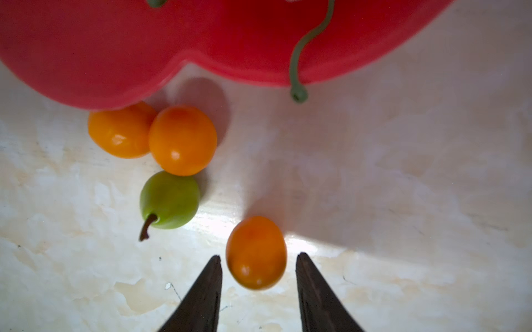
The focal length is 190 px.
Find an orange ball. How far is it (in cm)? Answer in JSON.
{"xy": [255, 248], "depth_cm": 9.2}
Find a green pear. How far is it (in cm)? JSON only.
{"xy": [170, 192], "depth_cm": 9.4}
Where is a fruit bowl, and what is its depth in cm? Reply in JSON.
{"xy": [97, 53], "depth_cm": 6.7}
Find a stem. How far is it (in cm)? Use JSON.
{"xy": [298, 91], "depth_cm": 4.7}
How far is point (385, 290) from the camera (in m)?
0.11
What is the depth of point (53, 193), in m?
0.14
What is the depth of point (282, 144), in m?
0.10
